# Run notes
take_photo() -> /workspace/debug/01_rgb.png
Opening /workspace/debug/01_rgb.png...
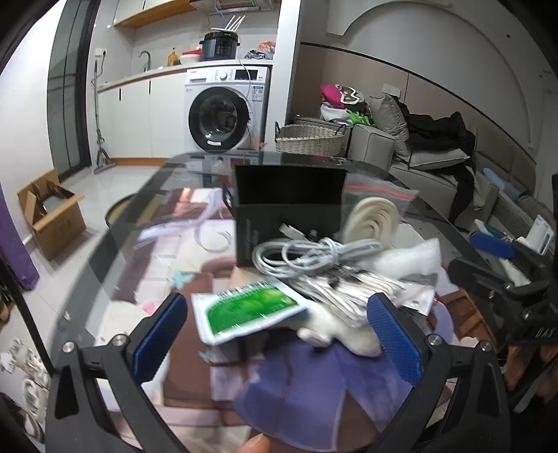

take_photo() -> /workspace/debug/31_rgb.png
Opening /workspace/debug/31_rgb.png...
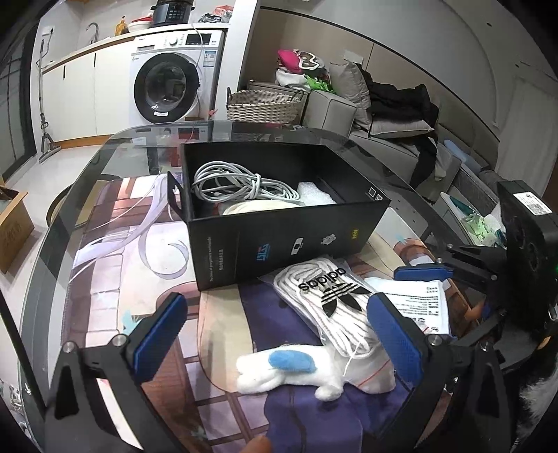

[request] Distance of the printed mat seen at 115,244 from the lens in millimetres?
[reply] Approx. 167 millimeters.
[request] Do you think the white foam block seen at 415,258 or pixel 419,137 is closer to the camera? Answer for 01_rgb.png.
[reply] The white foam block seen at 415,258.
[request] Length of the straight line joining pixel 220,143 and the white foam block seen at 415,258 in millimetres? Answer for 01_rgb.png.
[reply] Approx. 1422 millimeters.
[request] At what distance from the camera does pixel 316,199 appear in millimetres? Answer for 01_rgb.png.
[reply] Approx. 333 millimeters.
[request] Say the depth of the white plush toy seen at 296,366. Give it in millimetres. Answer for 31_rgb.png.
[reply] Approx. 107 millimeters.
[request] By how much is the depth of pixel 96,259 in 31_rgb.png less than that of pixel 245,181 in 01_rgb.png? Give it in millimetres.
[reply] 145 millimeters.
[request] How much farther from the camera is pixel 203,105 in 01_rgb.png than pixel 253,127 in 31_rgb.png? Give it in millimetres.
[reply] 728 millimeters.
